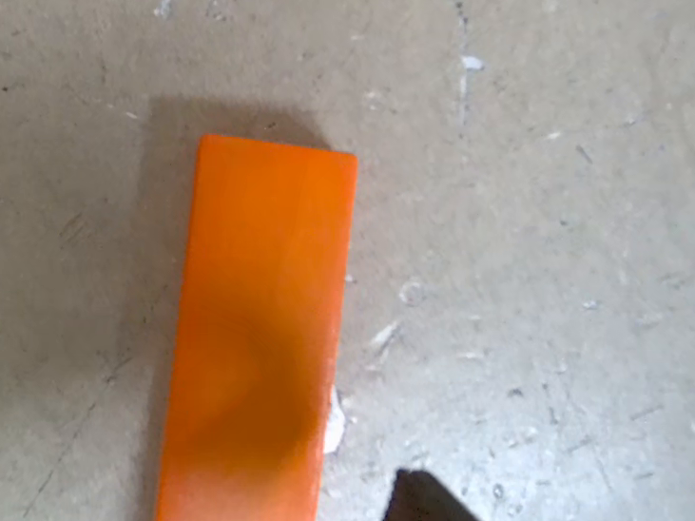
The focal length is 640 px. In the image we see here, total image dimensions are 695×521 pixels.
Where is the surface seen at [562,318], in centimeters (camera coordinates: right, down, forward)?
(4.0, 0.9, 15.0)

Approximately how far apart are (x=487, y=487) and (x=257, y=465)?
0.167 feet

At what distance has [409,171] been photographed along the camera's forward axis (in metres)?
0.137

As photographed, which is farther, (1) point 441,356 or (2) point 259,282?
(1) point 441,356

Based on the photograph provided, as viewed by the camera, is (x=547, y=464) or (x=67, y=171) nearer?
(x=67, y=171)

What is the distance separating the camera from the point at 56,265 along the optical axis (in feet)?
0.397

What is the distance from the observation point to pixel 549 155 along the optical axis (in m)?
0.144

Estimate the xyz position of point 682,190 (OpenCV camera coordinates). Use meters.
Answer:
(0.063, -0.015, 0.152)

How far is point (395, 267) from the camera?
0.139 m

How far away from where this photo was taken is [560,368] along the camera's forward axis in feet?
0.496

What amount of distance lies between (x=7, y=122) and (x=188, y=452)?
6.9 centimetres

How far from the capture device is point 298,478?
0.413 ft

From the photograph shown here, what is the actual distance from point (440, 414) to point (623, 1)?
3.36 inches

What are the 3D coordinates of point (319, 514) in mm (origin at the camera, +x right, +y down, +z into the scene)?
(-8, 48, 144)

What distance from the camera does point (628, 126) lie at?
147mm

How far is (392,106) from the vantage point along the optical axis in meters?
0.134

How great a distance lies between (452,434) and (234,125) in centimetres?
7.3

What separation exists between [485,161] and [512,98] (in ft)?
0.042

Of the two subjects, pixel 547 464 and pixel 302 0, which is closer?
pixel 302 0

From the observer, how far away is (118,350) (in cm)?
12.7
